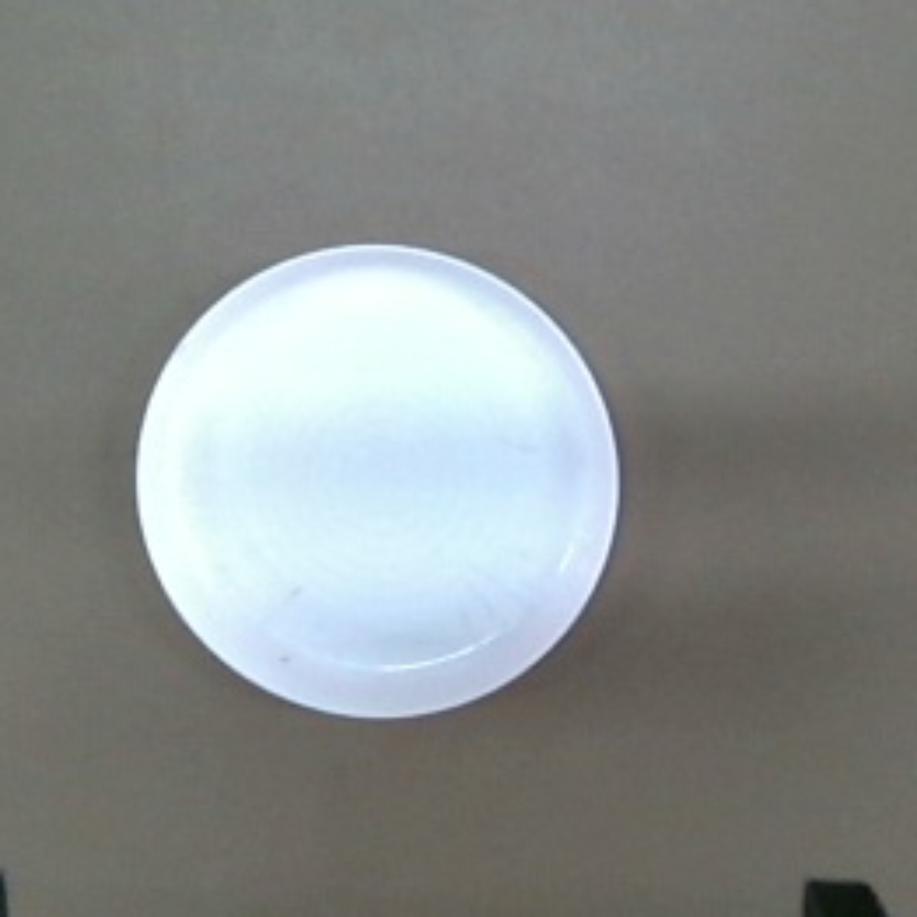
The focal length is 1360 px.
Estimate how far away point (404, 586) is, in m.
0.543
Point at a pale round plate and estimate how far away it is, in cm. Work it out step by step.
Pixel: (376, 439)
Edge pixels: (138, 481), (617, 481)
Size in the image = 617 − 138 = 479 px
True size ≈ 18.6 cm
Distance from the camera = focal length × true size ÷ size in the image = 1360 × 18.6 ÷ 479 = 52.8 cm
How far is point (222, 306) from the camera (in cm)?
51.6
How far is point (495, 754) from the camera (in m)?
0.553
